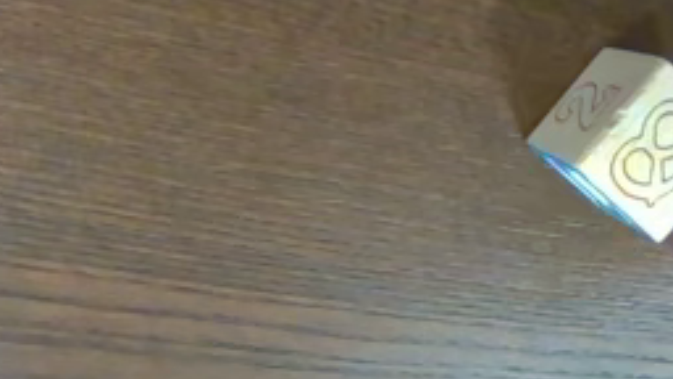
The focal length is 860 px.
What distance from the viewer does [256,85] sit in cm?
20.2

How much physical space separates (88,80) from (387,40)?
7.1cm

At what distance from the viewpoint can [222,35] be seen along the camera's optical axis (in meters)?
0.20

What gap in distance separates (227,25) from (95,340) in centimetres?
8.4

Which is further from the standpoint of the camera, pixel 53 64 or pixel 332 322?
pixel 332 322

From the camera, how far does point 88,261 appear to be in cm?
20.6

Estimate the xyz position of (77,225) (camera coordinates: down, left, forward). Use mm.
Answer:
(8, 62, 204)

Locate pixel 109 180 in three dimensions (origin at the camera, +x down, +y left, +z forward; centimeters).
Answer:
(-0.2, 5.4, 20.2)

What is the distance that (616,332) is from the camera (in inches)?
9.13

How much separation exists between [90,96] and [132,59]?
0.043ft

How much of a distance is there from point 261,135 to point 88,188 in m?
0.04

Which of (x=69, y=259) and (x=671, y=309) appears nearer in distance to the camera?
(x=69, y=259)

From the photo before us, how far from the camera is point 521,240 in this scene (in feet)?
0.73

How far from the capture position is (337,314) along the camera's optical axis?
0.718 ft

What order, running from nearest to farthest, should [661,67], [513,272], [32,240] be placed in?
[661,67]
[32,240]
[513,272]

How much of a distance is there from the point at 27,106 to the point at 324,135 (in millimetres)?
69

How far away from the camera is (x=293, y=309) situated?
21.7cm

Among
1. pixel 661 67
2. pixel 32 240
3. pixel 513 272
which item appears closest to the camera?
pixel 661 67

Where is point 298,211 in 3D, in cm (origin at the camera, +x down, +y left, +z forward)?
(0.5, 0.9, 21.1)

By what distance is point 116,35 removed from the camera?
0.20 meters

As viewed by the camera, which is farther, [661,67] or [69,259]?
[69,259]

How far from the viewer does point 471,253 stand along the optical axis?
0.22 metres
